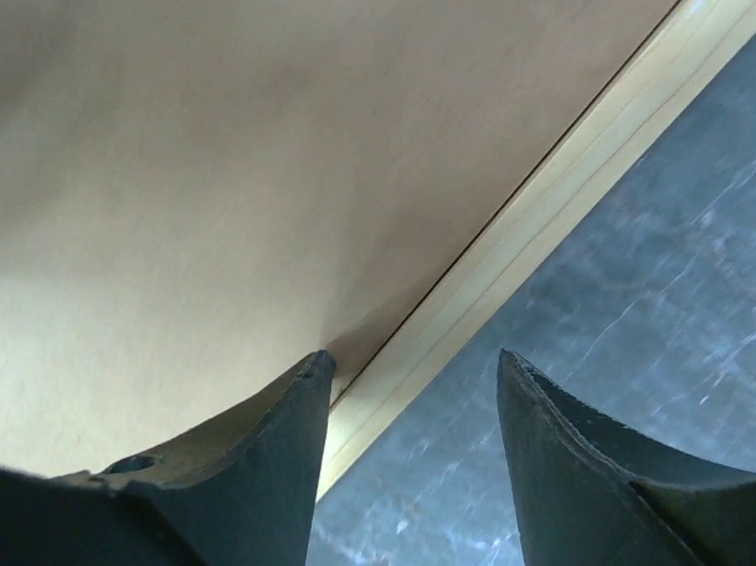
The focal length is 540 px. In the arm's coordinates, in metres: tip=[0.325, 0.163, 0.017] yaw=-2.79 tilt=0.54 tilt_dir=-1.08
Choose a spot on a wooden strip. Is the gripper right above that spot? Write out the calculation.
Wooden strip: at (706, 30)
Going straight down, the gripper lands at: (414, 354)
Gap right in the image ≈ 0.064 m
Gap up in the image ≈ 0.083 m
Image right, in the arm's axes = (cos(yaw), sin(yaw)) = (cos(-2.79), sin(-2.79)) = (-0.939, -0.344)
Image up, in the arm's axes = (-sin(yaw), cos(yaw)) = (0.344, -0.939)
Move = gap right × image right + gap up × image up = 0.064 × (-0.939, -0.344) + 0.083 × (0.344, -0.939) = (-0.032, -0.100) m
Goal = tip + move = (0.325, 0.163) + (-0.032, -0.100) = (0.293, 0.063) m
Length of the move = √((-0.032)² + (-0.100)²) = 0.105 m
Lined up (within 0.02 m)? 0.105 ≥ 0.02, so no
